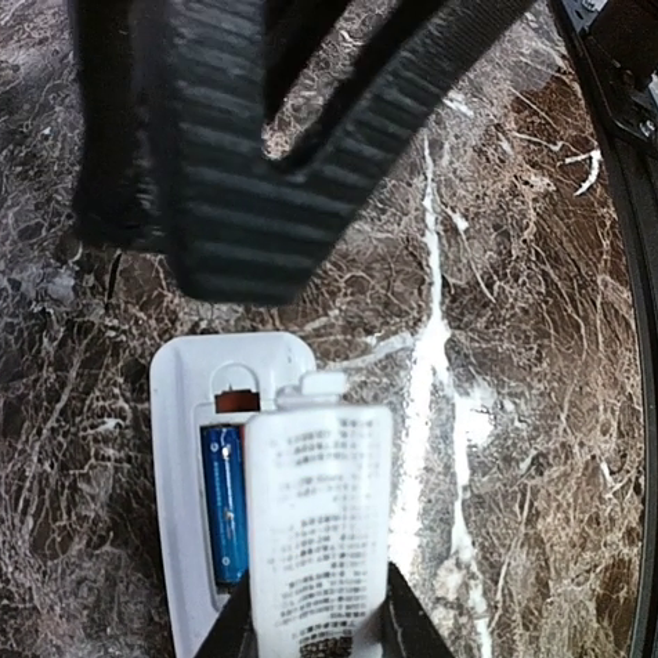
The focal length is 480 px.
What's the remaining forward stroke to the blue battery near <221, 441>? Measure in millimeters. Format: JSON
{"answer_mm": 37}
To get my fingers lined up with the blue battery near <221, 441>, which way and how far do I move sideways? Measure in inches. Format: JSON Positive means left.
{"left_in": 1.0}
